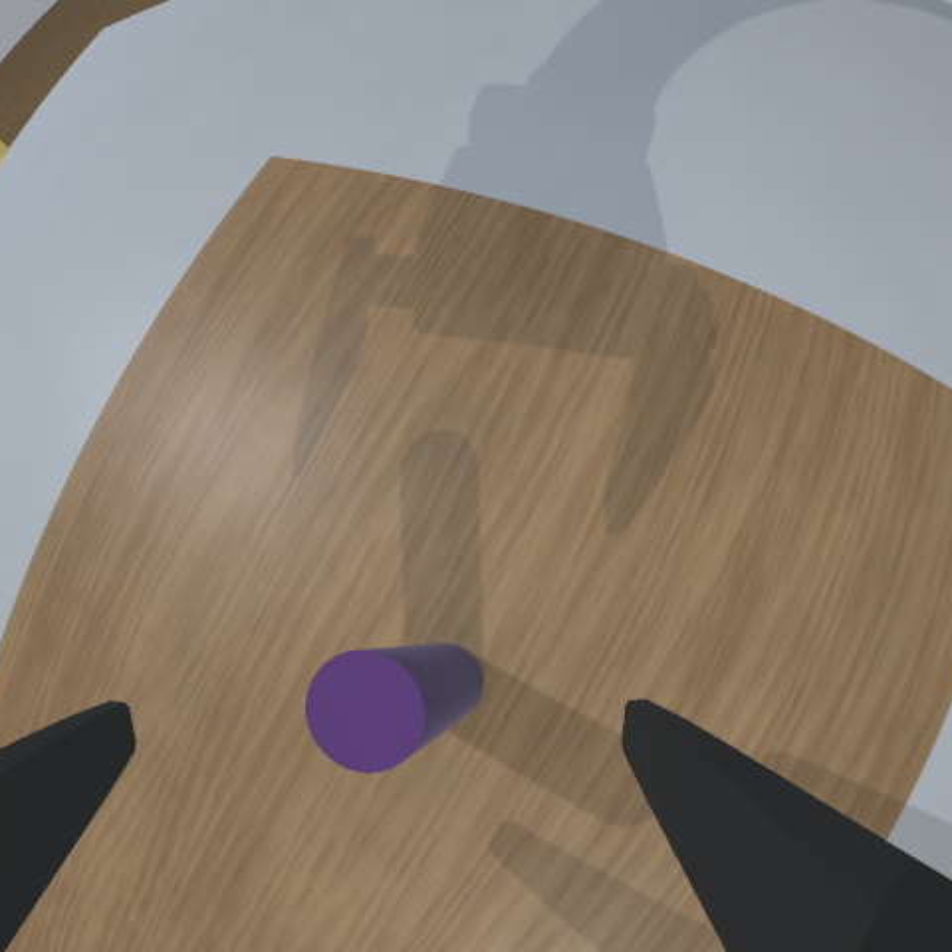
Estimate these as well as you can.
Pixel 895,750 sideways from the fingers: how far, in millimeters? right by 153
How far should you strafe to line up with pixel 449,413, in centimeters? right by 1.9
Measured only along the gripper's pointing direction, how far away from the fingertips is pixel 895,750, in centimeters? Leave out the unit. 1.5
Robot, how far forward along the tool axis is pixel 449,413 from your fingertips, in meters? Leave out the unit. 0.088
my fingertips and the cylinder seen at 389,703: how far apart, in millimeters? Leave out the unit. 8
